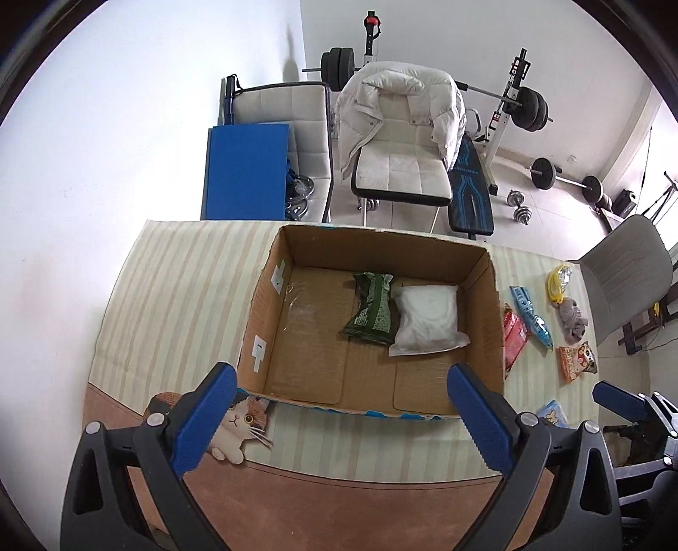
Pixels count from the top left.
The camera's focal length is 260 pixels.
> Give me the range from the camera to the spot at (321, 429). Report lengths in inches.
14.1 inches
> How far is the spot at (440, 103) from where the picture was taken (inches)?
35.3 inches
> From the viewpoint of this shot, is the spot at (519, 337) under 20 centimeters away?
No
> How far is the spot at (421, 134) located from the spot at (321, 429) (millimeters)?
1287 millimeters
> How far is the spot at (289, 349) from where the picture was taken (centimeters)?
40.9 centimeters
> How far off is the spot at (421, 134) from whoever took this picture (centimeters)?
107.6 centimeters
